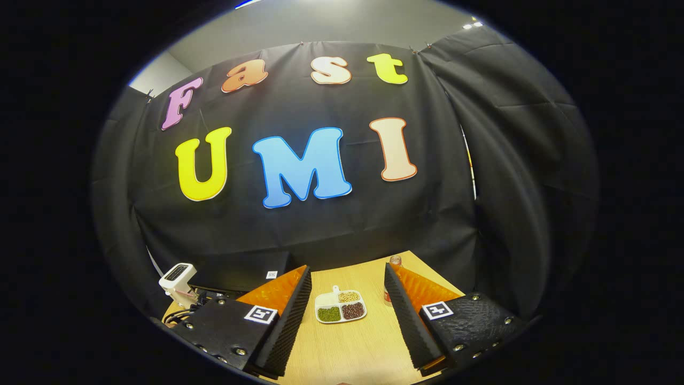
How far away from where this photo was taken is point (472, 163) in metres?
0.676

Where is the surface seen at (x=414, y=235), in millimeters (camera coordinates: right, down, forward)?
(328, 203, 727)

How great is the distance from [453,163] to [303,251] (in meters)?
0.824

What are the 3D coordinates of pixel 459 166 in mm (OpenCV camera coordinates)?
(580, -171, 700)

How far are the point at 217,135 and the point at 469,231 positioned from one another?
132.7 centimetres

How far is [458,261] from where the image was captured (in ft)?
2.443

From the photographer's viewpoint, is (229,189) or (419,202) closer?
(229,189)

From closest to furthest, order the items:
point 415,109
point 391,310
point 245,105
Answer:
1. point 391,310
2. point 245,105
3. point 415,109

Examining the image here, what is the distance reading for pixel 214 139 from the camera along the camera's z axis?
1.686 ft

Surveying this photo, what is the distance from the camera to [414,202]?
0.707 m

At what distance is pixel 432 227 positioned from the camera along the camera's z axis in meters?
0.738

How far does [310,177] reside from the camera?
0.617 m

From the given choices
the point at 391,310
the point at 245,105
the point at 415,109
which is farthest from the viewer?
the point at 415,109

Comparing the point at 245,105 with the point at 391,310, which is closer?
the point at 391,310

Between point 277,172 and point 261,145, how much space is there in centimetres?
13.8

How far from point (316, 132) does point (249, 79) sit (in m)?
0.476

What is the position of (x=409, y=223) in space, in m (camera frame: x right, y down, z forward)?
(0.294, 0.139, 0.714)

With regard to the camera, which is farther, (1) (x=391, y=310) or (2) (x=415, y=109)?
(2) (x=415, y=109)

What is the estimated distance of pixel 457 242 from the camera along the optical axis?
73.5 centimetres

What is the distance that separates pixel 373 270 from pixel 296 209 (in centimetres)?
40.9

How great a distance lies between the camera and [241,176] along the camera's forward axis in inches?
22.22

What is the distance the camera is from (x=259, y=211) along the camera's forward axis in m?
0.595

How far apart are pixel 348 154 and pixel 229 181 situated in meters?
0.481
